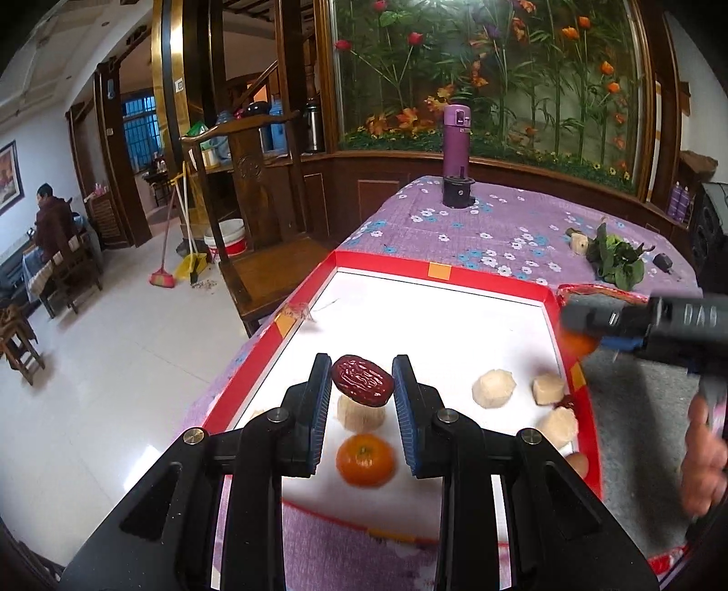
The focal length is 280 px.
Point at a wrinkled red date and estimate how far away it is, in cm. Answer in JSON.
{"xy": [360, 378], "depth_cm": 11.9}
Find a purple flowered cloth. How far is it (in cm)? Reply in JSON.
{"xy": [512, 232], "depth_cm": 45.1}
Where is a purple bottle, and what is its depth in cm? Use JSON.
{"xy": [456, 136], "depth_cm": 53.1}
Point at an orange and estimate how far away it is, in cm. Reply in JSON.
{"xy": [365, 458], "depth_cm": 13.5}
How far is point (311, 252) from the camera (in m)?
0.990
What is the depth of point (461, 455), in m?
0.061
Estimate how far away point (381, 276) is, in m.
0.325
